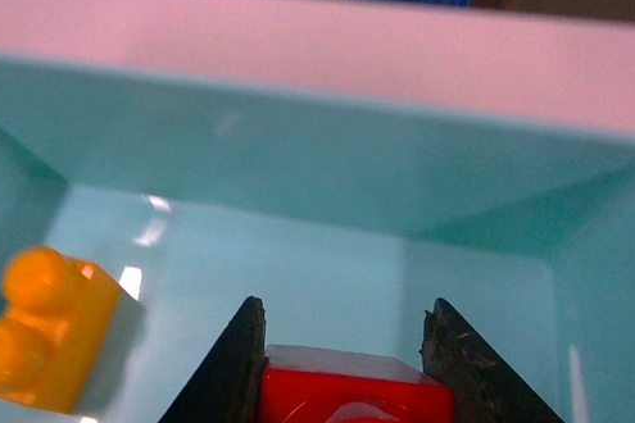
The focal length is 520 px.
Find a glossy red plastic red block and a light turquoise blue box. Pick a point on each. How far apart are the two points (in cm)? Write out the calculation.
Glossy red plastic red block: at (348, 417), depth ≈ 7.3 cm
Light turquoise blue box: at (40, 157), depth ≈ 27.7 cm
Gap in the image plane ≈ 15.3 cm
Depth gap = 27.7 - 7.3 = 20.4 cm
Total distance = √(gap in the image plane² + depth gap²) = √(15.3² + 20.4²) = 25.5 cm
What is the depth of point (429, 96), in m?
0.338
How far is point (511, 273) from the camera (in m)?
0.267
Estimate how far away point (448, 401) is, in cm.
8.3
